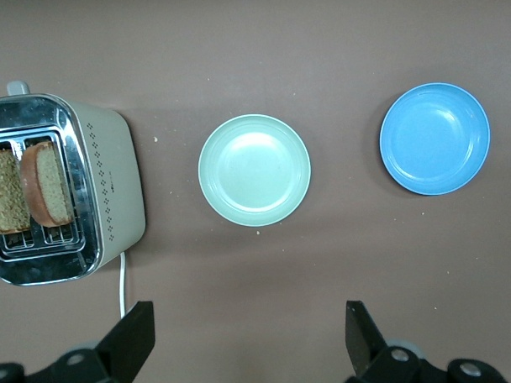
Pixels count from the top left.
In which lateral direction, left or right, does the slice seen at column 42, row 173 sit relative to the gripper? left
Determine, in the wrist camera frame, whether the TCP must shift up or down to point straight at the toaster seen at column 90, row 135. up
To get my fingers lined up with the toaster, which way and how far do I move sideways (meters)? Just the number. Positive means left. 0.235
